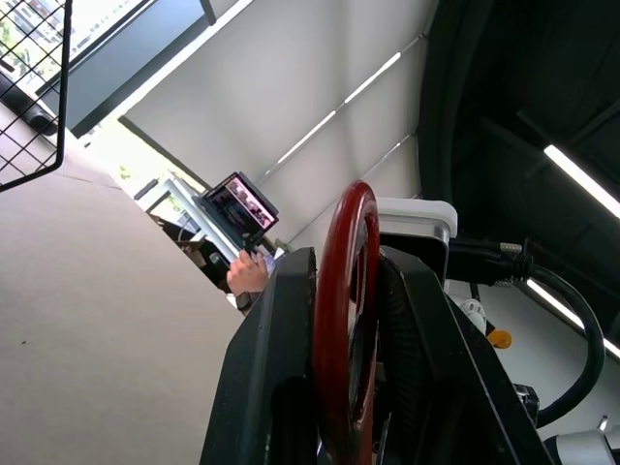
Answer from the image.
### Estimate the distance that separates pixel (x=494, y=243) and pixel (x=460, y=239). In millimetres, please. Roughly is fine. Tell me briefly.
Straight line: 13 millimeters.

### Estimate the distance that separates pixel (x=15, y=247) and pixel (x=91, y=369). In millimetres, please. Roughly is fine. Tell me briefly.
Straight line: 108 millimeters.

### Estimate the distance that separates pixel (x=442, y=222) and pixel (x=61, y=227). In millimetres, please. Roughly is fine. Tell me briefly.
Straight line: 333 millimeters.

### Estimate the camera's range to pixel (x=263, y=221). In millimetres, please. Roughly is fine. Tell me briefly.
Somewhere near 1452 millimeters.

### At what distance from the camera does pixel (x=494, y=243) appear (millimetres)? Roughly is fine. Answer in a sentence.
I'd estimate 152 millimeters.

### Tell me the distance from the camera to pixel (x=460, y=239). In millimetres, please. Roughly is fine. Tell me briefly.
155 millimeters from the camera.

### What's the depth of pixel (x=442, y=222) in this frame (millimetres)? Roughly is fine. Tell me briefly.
151 millimeters from the camera.

